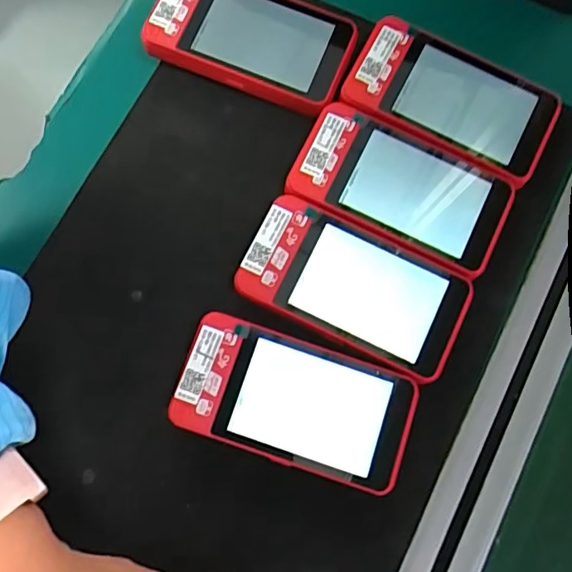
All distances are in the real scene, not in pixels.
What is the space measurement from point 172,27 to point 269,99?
7.3 centimetres

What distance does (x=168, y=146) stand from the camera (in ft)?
1.106

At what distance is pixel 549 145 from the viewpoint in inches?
12.99

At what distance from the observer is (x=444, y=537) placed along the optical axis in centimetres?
29.8

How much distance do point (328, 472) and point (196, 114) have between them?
0.217 meters

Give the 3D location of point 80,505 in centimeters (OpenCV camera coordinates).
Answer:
(-10.5, 11.2, 28.6)

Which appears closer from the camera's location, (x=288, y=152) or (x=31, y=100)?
(x=288, y=152)

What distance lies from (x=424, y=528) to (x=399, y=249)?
0.149 metres

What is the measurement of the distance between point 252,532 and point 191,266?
146 mm

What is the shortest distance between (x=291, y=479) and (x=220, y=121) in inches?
8.21

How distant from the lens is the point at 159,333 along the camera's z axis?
0.311 m

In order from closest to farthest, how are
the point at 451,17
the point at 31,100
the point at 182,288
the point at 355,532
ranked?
the point at 355,532 → the point at 182,288 → the point at 451,17 → the point at 31,100

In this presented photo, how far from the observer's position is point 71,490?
28.8cm

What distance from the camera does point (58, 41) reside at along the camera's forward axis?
3.879 ft

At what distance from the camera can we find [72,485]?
288 millimetres

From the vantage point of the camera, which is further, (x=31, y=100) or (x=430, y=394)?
(x=31, y=100)

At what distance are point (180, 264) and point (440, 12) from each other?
253 millimetres

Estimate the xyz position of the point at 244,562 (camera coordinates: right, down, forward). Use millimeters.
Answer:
(-21, 141, 285)

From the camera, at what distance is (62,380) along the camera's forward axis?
30.1 cm

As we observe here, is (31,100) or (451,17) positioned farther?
(31,100)

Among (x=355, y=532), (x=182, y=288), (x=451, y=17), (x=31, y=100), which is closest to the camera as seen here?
(x=355, y=532)

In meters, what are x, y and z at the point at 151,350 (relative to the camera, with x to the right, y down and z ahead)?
(-0.075, 0.036, 0.309)

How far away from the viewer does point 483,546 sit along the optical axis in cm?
29.9
